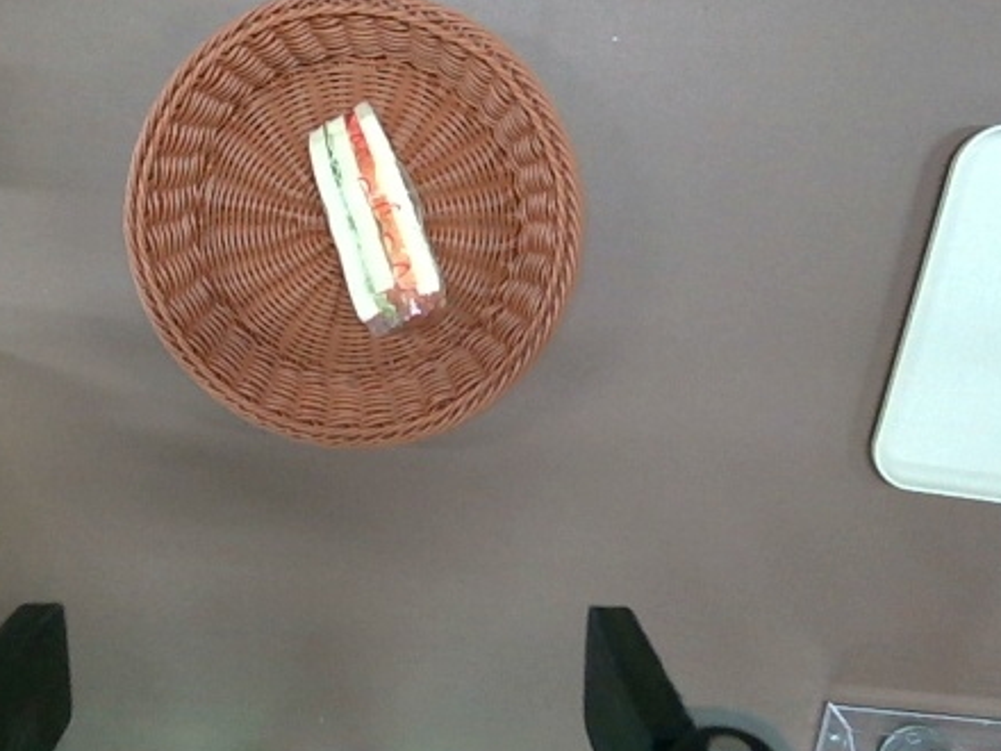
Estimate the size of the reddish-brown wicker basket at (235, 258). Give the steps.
True size ≈ 28.9 cm
Edge pixels: (194, 55), (516, 377)
Size in pixels = √((516 - 194)² + (377 - 55)²) = 455 px
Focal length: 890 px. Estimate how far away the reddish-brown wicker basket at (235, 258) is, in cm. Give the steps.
Distance from the camera = focal length · true size / size in pixels = 890 · 28.9 / 455 = 56.5 cm
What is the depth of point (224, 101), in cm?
57.9
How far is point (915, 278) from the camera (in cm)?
62.0
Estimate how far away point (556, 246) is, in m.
0.566
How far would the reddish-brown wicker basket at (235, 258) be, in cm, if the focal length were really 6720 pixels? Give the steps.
Distance from the camera = focal length · true size / size in pixels = 6720 · 28.9 / 455 = 426.8 cm
